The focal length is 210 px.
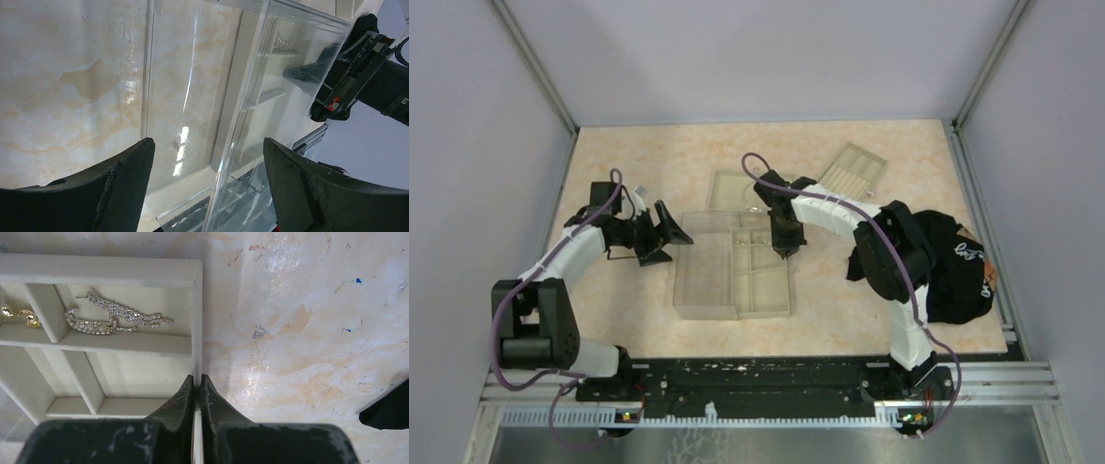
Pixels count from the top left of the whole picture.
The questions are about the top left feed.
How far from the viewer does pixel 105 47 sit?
15.3cm

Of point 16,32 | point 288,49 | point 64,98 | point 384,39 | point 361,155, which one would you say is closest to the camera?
point 16,32

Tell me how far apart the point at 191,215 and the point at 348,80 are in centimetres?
32.2

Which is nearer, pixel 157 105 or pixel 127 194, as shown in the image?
pixel 127 194

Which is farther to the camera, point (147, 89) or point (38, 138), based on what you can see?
point (147, 89)

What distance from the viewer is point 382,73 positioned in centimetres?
24.2

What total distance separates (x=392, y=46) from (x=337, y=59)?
0.056m

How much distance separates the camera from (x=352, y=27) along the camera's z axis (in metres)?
0.510

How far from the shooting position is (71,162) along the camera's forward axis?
6.89 inches

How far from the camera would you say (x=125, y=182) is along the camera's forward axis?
0.323 feet

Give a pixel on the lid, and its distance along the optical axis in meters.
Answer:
(193, 82), 0.230 meters

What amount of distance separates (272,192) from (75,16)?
167mm

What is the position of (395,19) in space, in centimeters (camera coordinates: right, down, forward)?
(56.9, -29.4, 62.6)

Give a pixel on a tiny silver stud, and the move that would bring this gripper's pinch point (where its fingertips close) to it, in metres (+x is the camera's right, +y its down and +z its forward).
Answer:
[176, 143], offset (-0.038, 0.015, 0.108)

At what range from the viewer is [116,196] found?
0.089 meters

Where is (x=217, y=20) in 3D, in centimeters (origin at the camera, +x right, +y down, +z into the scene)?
(1.0, -9.7, 21.3)

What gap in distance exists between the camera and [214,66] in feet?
0.789

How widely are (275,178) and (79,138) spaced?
0.154 metres

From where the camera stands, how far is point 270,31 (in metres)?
0.279
